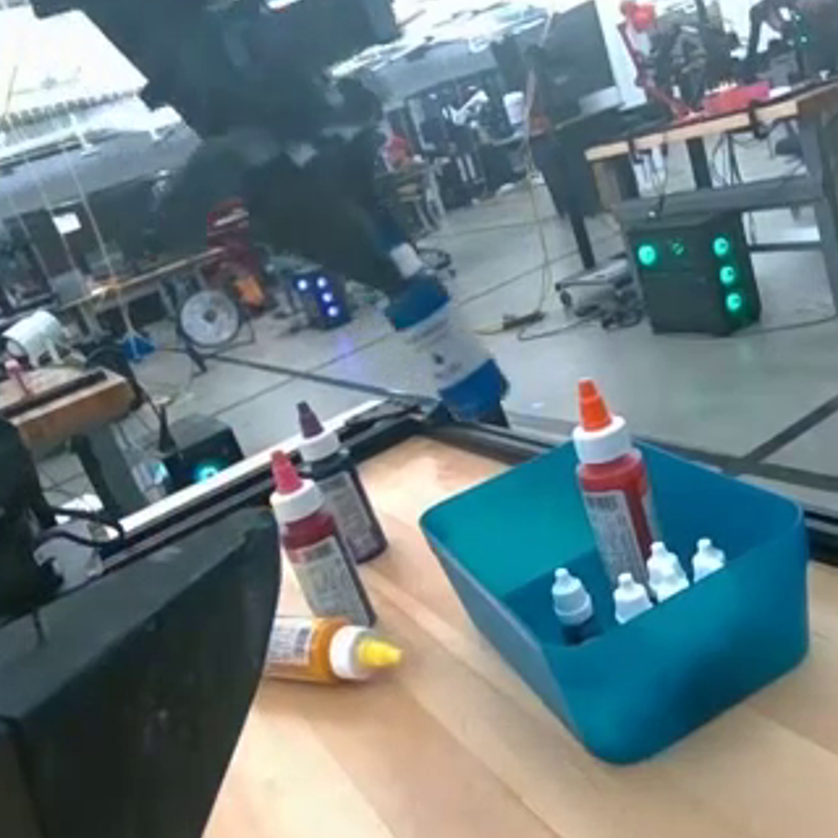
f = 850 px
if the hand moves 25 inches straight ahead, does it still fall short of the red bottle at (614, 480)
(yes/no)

no

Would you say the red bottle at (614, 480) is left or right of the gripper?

right

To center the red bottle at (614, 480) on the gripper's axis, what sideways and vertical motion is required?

1.6 inches right / 3.9 inches down

